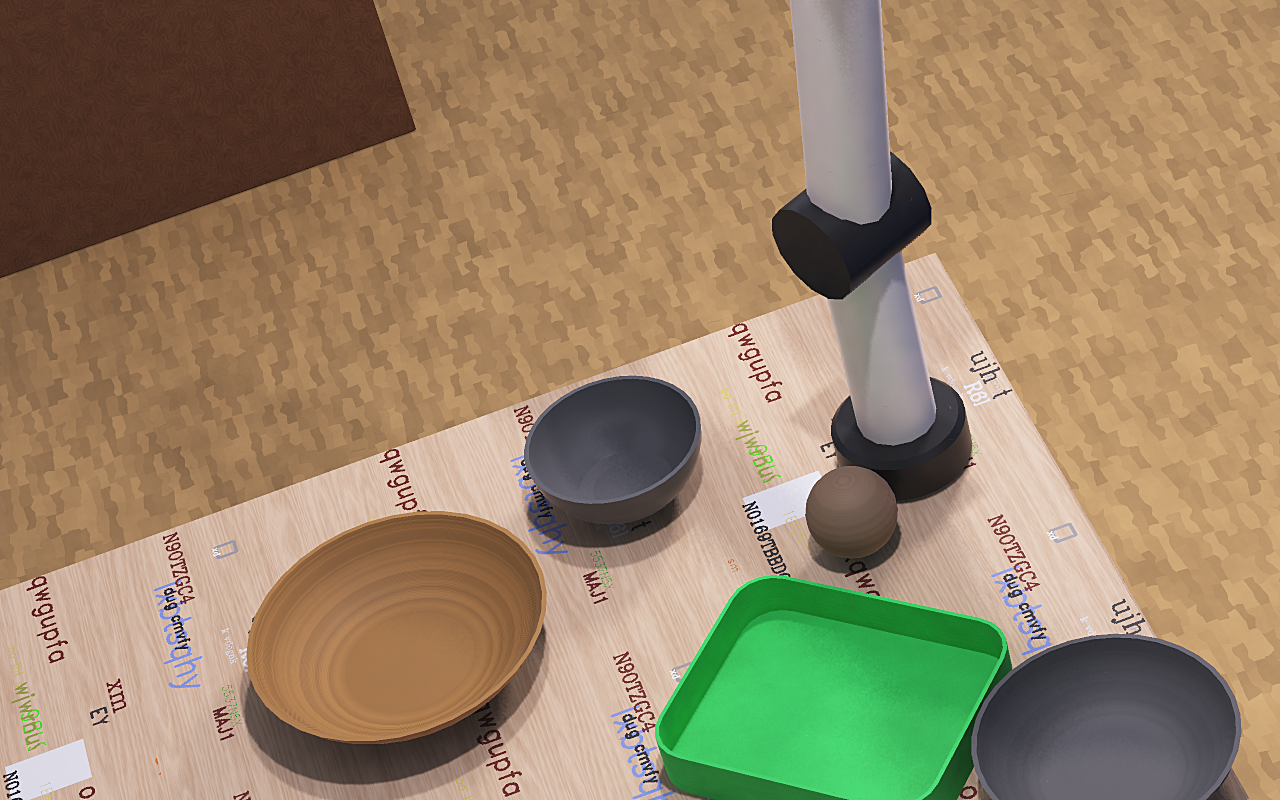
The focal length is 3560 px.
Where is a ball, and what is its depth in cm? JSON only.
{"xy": [851, 512], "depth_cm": 216.4}
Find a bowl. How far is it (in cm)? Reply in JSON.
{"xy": [397, 627], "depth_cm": 223.9}
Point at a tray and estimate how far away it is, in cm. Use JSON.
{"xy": [830, 697], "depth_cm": 212.0}
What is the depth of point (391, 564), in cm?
226.2
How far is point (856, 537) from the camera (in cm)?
216.8
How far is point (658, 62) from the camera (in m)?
3.959
